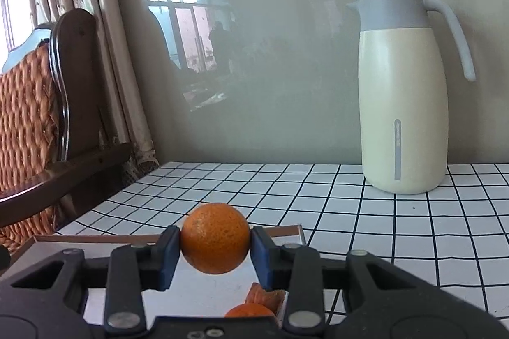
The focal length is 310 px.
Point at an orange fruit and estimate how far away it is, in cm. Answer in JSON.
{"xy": [214, 240], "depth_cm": 11.9}
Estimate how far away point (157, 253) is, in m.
0.10
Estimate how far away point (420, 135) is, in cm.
31.4
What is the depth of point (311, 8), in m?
0.45
